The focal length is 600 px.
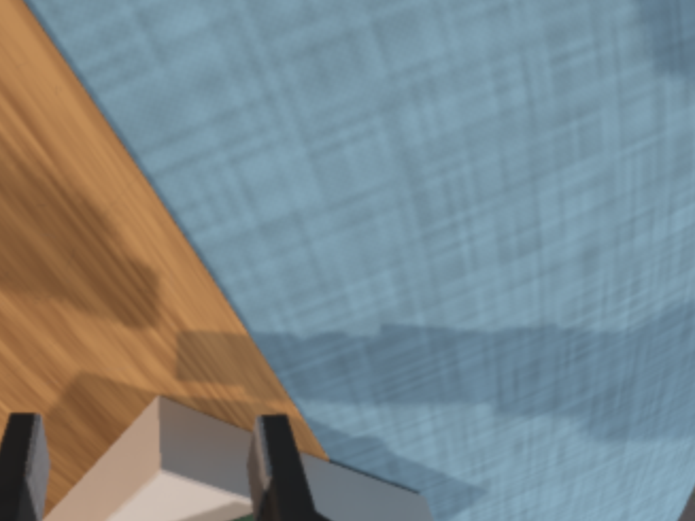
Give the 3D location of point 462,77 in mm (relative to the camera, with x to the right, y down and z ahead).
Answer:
(31, -45, 148)

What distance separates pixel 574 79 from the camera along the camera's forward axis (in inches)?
6.22

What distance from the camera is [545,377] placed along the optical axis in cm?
22.7

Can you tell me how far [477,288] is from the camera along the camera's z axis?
0.620 ft

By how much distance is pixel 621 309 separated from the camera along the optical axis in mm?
219

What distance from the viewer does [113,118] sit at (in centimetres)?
12.7

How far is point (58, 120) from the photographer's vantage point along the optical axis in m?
0.12

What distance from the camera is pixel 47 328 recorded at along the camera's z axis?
0.15m

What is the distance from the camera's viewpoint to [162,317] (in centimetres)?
16.0

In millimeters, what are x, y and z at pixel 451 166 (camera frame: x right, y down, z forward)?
(29, -25, 162)

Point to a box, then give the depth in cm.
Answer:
[194,492], 16.1 cm
